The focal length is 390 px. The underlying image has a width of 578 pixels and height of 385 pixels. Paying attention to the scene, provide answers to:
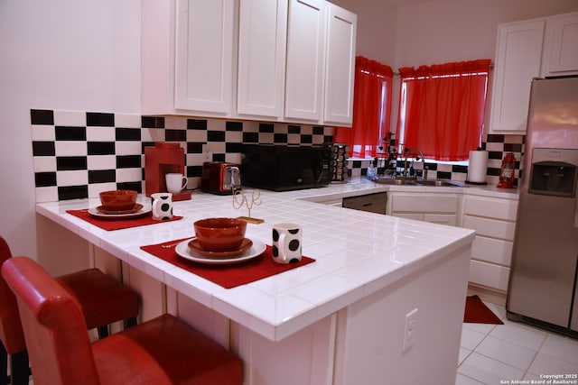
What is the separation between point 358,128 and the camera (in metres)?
3.83

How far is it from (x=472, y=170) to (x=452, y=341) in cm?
232

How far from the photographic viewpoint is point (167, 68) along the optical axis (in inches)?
79.0

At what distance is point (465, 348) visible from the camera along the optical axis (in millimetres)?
2457

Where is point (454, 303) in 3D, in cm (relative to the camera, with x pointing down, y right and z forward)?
(44, 66, 155)

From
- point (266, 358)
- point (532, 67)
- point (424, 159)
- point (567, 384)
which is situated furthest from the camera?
point (424, 159)

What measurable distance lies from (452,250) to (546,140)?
1728 mm

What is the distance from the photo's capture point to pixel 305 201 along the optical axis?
7.73ft

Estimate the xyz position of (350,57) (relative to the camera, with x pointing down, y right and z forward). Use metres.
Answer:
(-1.08, 0.49, 3.12)

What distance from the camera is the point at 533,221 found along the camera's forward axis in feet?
8.89

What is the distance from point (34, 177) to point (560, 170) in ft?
10.1

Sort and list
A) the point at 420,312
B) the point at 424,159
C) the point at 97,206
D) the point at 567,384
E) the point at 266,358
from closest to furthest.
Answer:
the point at 266,358 → the point at 420,312 → the point at 97,206 → the point at 567,384 → the point at 424,159

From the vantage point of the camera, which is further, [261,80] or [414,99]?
[414,99]

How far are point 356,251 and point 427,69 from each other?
322 centimetres

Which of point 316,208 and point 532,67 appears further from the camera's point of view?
point 532,67

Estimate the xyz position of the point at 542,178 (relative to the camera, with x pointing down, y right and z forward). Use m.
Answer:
(-0.10, 1.71, 2.65)

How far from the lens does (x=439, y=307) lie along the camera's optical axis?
1.45 m

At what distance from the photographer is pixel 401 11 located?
4148 millimetres

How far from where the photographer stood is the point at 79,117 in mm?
1999

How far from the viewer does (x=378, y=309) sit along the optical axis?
110 cm

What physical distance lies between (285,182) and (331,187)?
467mm

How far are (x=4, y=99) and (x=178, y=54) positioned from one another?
81 cm

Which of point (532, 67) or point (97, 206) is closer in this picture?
point (97, 206)
